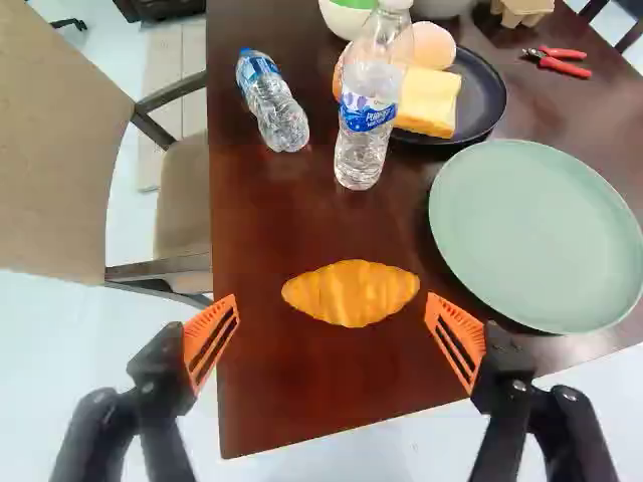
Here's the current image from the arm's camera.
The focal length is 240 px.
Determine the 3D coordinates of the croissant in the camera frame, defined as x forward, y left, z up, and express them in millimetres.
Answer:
(227, -19, -42)
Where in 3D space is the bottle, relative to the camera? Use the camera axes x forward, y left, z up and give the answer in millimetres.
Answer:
(304, 62, 165)
